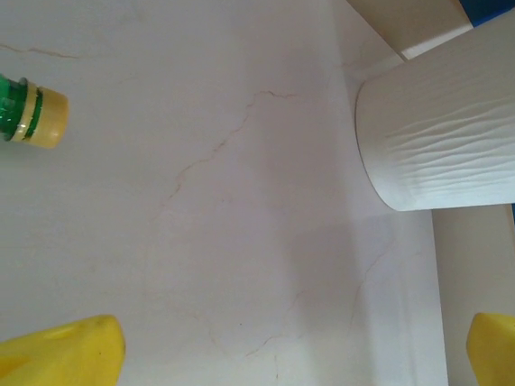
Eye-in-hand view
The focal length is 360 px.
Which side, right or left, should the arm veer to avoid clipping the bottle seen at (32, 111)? Right
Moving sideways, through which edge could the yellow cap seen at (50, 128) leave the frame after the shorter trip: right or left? Left
